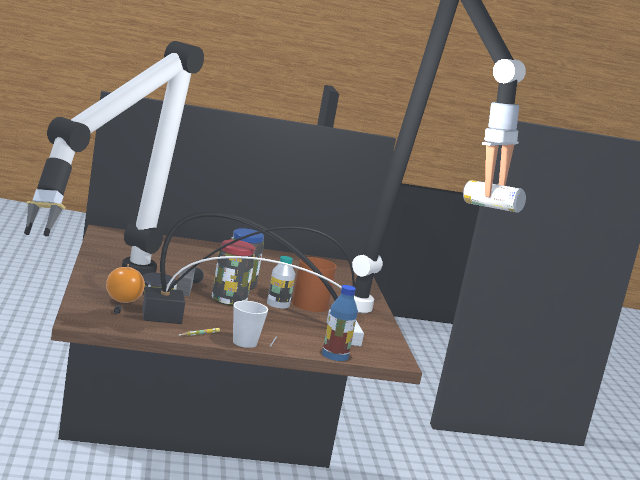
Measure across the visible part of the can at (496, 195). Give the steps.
Actual span ≈ 14.1 cm
Edges: (463, 190), (525, 201)
Apparent span = √((525 − 463)² + (201 − 190)²) = 63 px
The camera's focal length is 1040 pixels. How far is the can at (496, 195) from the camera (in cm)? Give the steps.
Depth = focal length × actual span / apparent span = 1040 × 14.1 / 63 = 232.8 cm
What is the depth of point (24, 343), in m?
3.604
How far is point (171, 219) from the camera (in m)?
2.857
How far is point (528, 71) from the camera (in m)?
5.040
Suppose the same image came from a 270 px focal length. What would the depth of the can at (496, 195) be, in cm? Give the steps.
Depth = focal length × actual span / apparent span = 270 × 14.1 / 63 = 60.4 cm
